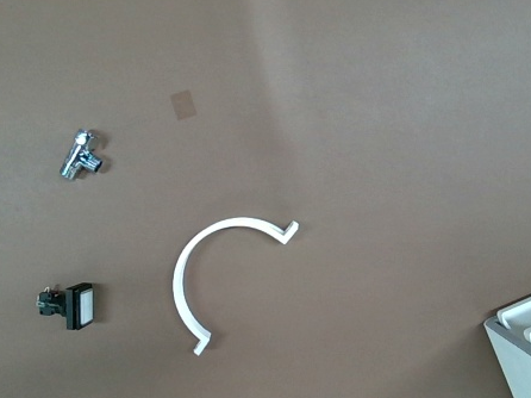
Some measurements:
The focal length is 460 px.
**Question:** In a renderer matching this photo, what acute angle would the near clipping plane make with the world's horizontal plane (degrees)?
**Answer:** 3

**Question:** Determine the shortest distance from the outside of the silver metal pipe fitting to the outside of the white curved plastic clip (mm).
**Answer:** 136

